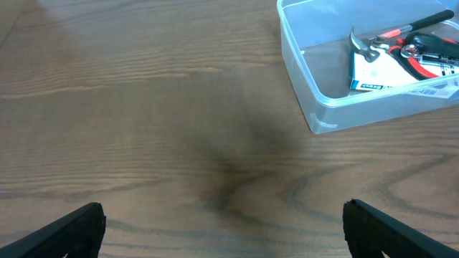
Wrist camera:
**Question:** gap between jaw tips and the container seen at 318,21? Give it in cm. Use a full sentence.
**Answer:** The Euclidean distance from the gripper fingertips to the container seen at 318,21 is 35 cm.

